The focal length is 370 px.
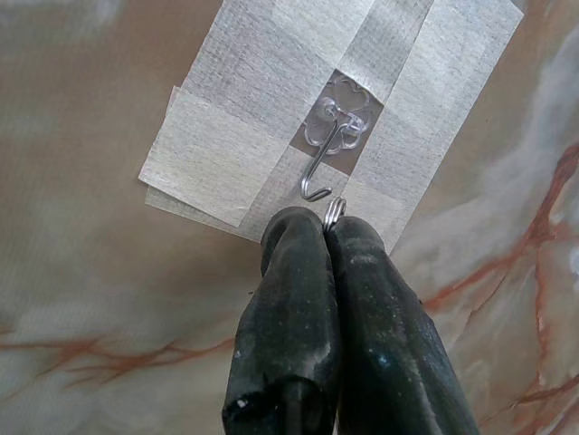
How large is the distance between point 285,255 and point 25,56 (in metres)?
0.071

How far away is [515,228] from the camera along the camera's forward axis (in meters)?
0.167

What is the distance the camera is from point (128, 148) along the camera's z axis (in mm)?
94

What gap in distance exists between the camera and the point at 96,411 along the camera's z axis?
0.134 meters

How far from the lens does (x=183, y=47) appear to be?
0.089 m

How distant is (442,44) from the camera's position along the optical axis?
0.110 metres

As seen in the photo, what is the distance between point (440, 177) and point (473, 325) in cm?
10.9

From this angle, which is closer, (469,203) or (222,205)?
(222,205)

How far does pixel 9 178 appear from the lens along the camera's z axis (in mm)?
88

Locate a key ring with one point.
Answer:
[336,211]

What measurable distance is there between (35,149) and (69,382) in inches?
3.26

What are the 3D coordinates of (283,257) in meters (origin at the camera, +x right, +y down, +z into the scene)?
(-0.001, 0.010, 0.079)

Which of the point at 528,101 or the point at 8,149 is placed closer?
the point at 8,149

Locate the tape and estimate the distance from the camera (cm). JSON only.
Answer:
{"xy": [226, 136], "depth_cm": 10.1}

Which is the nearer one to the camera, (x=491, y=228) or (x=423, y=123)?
(x=423, y=123)

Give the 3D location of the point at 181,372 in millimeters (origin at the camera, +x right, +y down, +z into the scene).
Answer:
(-41, 62, 138)

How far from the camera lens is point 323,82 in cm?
10.4

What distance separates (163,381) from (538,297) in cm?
20.8

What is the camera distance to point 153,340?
12.5 cm
